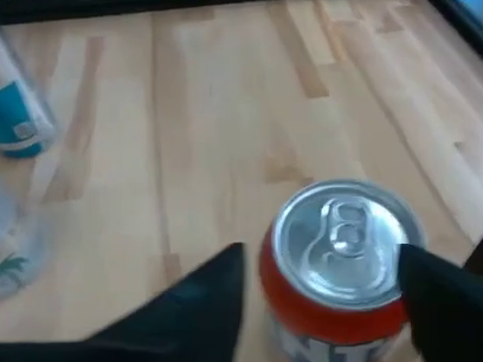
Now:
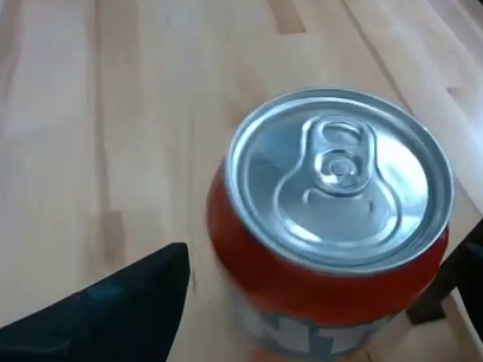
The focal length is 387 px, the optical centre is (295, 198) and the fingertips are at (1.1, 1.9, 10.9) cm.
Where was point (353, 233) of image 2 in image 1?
[357, 282]
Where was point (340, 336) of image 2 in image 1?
[350, 353]
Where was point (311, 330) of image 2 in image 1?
[330, 348]
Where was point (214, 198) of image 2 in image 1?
[264, 257]
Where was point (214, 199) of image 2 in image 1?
[264, 258]
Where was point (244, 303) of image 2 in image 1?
[283, 329]
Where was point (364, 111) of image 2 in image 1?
[366, 195]
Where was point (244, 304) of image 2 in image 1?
[283, 330]
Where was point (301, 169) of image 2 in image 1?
[322, 238]
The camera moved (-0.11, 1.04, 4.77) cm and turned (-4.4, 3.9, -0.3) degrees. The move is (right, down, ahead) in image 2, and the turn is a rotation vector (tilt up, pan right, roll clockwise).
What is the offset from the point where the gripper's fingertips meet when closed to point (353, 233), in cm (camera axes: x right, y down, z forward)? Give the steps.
Same point in image 1: (357, 282)
Lens distortion: small
With the camera's turn undone = (357, 282) rotated by (4.4, -3.9, 0.3) degrees = (329, 251)
Parallax in x = 329 − 353 = -24 px
Pixels from centre = 329 − 295 = 34 px
Depth = (focal length × move right − pixels from centre × move ahead) ÷ parallax = (387 × (-0.11) − 34 × 4.77) ÷ (-24) = (-42.57 − 162.18) ÷ (-24) = -204.75 ÷ (-24) = 8.5 cm
Right of the camera = (x − centre x) × depth ÷ focal length = (353 − 295) × 8.5 ÷ 387 = 1.3 cm
Down from the camera = (y − centre y) × depth ÷ focal length = (233 − 198) × 8.5 ÷ 387 = 0.8 cm
Offset = (right, down, depth) − fingertips = (1.3, 0.8, 8.5) − (1.1, 1.9, 10.9) = (0.2, -1.1, -2.4) cm
Would the fingertips close on that exact spot? no
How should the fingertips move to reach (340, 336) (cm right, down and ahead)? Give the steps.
Same point in image 1: (350, 353)
Lens distortion: small
With the camera's turn undone = (350, 353) rotated by (4.4, -3.9, 0.3) degrees = (322, 319)
Parallax in x = 322 − 340 = -18 px
Pixels from centre = 322 − 295 = 27 px
Depth = (focal length × move right − pixels from centre × move ahead) ÷ parallax = (387 × (-0.11) − 27 × 4.77) ÷ (-18) = (-42.57 − 128.79) ÷ (-18) = -171.36 ÷ (-18) = 9.5 cm
Right of the camera = (x − centre x) × depth ÷ focal length = (340 − 295) × 9.5 ÷ 387 = 1.1 cm
Down from the camera = (y − centre y) × depth ÷ focal length = (336 − 198) × 9.5 ÷ 387 = 3.4 cm
Offset = (right, down, depth) − fingertips = (1.1, 3.4, 9.5) − (1.1, 1.9, 10.9) = (0.0, 1.5, -1.4) cm
Would the fingertips close on that exact spot? maybe
